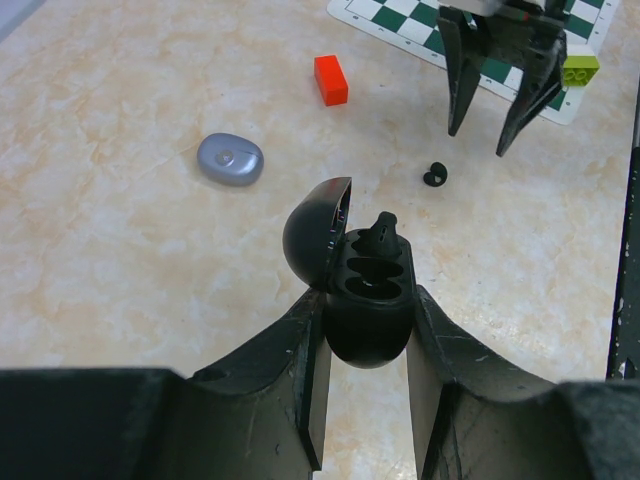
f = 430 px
Question: Find the real distance, not the image one, between point (450, 191) and the small red block seen at (331, 79). Give it in mm.
Answer: 176 millimeters

Question: The small red block seen at (331, 79) or the black charging case seen at (368, 301), which one's closer?
Answer: the black charging case

Question: i need the depth for point (365, 191)
Give it in mm.
Answer: 440 millimeters

Question: Is point (500, 257) farther from the camera than point (117, 435)?
Answer: yes

Question: Let me know the depth of point (450, 191). Give it in mm.
Answer: 442 millimeters

